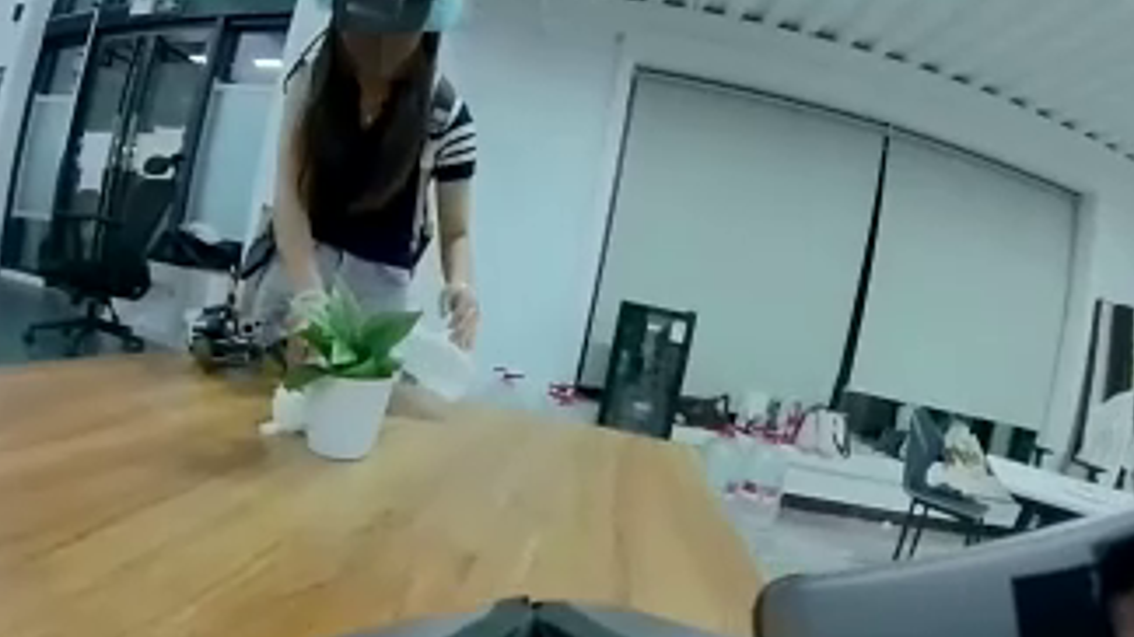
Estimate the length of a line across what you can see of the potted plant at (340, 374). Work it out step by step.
Real span ≈ 11.4 cm
Endpoints: (296, 360), (389, 391)
Span in pixels = √((389 − 296)² + (391 − 360)²) = 98 px
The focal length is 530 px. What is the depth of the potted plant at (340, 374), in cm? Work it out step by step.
Depth = focal length × real span / span in pixels = 530 × 11.4 / 98 = 61.7 cm
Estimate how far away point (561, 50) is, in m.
3.28
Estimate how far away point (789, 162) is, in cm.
324.9
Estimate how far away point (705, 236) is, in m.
3.33
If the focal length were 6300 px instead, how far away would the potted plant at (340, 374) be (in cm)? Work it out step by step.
Depth = focal length × real span / span in pixels = 6300 × 11.4 / 98 = 732.9 cm
